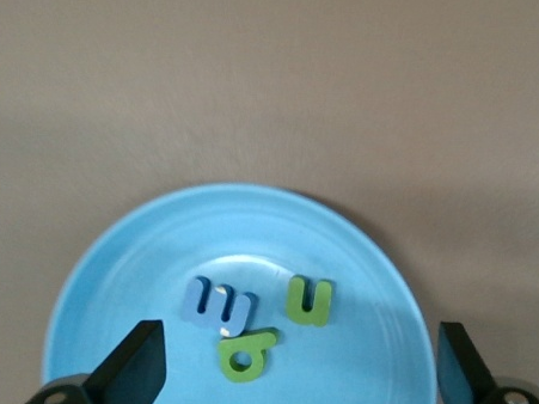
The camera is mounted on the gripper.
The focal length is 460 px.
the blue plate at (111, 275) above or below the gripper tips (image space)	above
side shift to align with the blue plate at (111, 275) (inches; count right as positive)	-4
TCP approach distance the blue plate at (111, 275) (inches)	3
